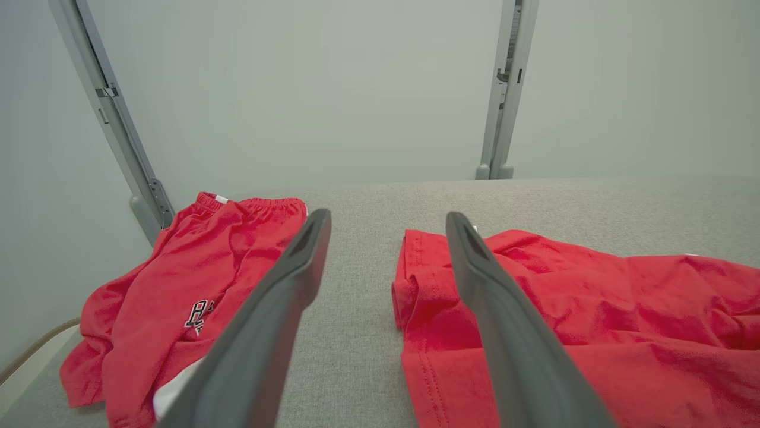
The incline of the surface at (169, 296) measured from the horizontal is 8 deg.
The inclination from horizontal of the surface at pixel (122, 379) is 18 deg.
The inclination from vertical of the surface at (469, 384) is 65 deg.
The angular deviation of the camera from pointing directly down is 56 deg.
